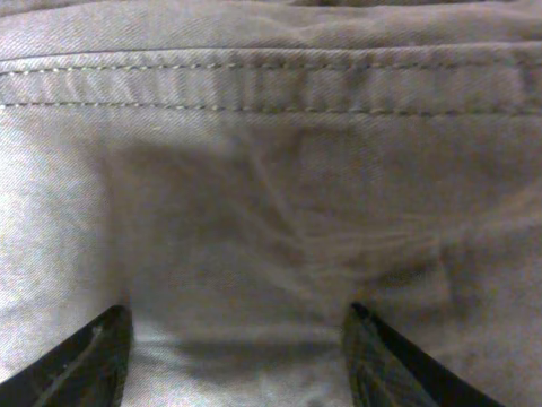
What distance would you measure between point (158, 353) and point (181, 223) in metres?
0.034

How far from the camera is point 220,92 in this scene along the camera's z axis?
0.256 feet

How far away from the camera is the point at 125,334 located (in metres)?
0.088

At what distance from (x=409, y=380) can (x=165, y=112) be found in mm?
70

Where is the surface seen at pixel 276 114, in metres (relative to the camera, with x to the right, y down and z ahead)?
(0.001, -0.019, 0.080)

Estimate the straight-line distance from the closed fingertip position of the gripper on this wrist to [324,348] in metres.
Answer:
0.023

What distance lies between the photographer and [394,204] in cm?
8.1

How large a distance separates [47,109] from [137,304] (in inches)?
1.98

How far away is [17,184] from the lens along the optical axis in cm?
8.0

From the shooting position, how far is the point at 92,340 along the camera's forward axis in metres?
0.070

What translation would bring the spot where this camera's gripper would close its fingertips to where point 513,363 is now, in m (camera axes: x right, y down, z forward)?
(0.069, 0.005, 0.002)

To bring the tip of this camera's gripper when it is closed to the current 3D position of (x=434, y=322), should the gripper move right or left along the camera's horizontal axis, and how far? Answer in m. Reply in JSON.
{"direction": "right", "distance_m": 0.049}

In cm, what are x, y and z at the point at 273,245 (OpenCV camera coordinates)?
(0.0, 1.1, 9.3)

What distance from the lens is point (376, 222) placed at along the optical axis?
8.3cm

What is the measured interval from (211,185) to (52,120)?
3.7cm

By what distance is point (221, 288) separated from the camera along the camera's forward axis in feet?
0.304

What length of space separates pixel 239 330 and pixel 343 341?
28 millimetres

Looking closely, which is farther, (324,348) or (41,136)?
(324,348)

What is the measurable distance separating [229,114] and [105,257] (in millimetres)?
46

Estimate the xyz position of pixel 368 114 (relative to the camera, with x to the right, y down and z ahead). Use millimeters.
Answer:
(21, -19, 81)

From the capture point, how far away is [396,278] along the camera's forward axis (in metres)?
0.092

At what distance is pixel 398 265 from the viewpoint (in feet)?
0.297
